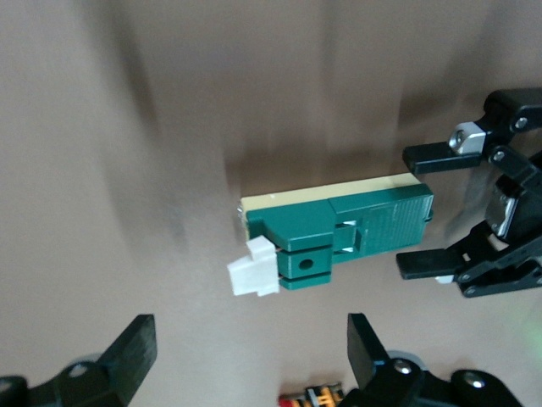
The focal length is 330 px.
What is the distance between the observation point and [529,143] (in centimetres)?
23.4

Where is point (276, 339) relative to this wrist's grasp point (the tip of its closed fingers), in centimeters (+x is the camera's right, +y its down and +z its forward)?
(1.4, 6.6, 14.0)

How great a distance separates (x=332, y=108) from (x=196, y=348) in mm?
230

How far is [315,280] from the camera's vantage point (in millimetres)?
199

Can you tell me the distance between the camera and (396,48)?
0.584ft

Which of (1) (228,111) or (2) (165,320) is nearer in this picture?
(1) (228,111)

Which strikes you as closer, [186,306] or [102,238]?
[102,238]

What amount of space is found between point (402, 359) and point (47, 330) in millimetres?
251

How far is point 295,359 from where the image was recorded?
330 millimetres

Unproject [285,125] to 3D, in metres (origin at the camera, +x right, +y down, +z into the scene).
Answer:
(0.007, -0.046, 0.189)

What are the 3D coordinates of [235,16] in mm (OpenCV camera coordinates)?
(-18, -89, 154)

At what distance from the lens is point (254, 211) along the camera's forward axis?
197 mm

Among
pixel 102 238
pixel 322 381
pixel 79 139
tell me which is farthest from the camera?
pixel 322 381

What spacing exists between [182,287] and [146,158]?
10.6 cm

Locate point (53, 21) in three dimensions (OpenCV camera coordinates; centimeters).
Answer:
(-9.5, -8.0, 14.1)

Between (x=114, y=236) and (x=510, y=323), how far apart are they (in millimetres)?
439

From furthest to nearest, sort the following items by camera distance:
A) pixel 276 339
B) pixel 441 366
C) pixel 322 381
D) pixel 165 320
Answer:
pixel 441 366 → pixel 322 381 → pixel 276 339 → pixel 165 320

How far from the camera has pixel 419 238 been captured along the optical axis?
0.739 feet

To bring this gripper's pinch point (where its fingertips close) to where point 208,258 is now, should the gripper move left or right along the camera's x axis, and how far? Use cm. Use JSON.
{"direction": "left", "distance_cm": 3.5}

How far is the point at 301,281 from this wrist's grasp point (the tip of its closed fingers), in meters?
0.046

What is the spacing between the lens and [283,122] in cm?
18.8

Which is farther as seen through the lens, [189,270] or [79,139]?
[189,270]

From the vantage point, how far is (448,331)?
1.198 feet

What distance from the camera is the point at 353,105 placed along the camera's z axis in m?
0.191

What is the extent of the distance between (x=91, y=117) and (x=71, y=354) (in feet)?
0.661

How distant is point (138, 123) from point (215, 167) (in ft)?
0.158

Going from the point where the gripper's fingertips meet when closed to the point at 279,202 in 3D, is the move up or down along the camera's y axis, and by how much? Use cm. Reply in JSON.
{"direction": "up", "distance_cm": 6.1}
